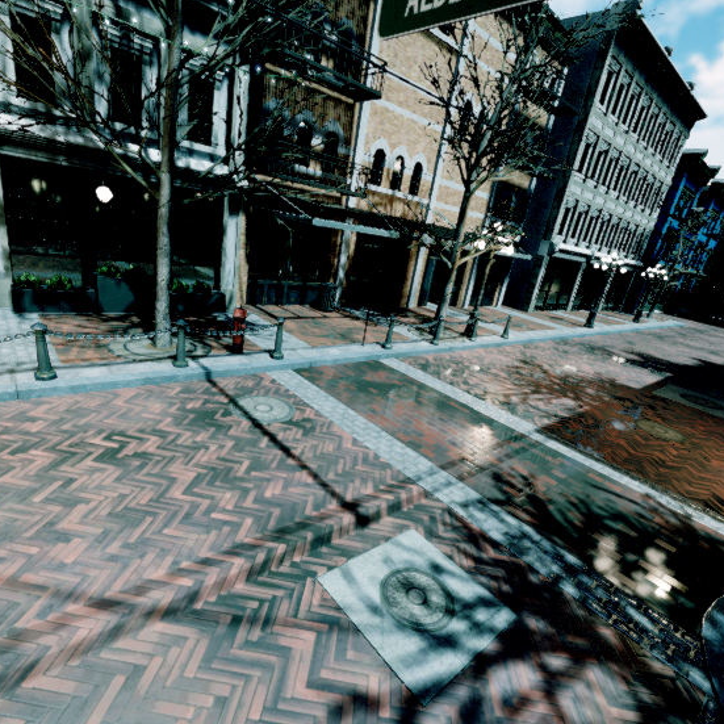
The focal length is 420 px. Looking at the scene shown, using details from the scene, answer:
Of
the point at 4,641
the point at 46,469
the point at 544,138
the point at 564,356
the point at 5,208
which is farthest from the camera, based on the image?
the point at 544,138

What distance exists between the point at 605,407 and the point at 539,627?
7.71 metres

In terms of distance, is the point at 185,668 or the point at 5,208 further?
the point at 5,208

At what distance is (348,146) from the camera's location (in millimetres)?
13515

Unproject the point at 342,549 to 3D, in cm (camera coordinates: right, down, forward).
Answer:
(-20, 193, 425)

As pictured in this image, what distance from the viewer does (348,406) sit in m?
7.60

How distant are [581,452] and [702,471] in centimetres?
233

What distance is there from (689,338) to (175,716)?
102 feet

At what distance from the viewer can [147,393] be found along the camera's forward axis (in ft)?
22.3

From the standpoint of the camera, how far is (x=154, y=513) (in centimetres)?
430

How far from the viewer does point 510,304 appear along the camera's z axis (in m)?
23.7

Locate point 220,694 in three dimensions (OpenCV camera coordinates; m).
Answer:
(-0.97, 2.27, 2.79)

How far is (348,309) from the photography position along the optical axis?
15301 millimetres

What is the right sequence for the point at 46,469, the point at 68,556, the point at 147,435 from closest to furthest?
the point at 68,556
the point at 46,469
the point at 147,435

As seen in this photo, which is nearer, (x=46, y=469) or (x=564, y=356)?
(x=46, y=469)

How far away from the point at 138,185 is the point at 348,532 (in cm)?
970

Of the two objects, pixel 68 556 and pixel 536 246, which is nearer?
pixel 68 556

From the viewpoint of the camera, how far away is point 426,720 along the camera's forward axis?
112 inches

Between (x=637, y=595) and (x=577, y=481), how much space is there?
222 centimetres

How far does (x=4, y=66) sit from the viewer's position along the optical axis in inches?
319

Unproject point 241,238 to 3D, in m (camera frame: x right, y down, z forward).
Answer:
(-3.48, -3.54, 12.28)

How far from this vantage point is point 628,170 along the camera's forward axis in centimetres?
2483

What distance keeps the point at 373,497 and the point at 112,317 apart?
8.03 meters
